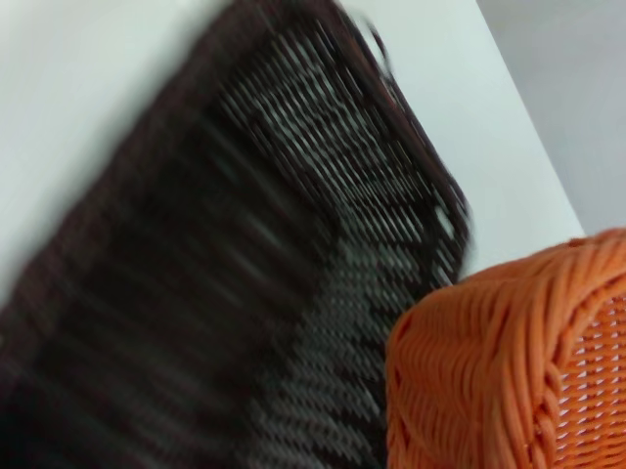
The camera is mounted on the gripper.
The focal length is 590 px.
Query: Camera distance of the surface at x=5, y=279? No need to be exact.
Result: Looks like 262 mm.
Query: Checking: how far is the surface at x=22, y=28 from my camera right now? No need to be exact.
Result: Close to 273 mm.
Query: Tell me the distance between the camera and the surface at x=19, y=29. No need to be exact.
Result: Looks like 272 mm.
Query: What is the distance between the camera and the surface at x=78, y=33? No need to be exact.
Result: Looks like 289 mm.
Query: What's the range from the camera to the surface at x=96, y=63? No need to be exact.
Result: That's 294 mm.
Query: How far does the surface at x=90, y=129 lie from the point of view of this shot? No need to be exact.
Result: Around 290 mm.
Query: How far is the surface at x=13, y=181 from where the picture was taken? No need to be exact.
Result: 268 mm or so.
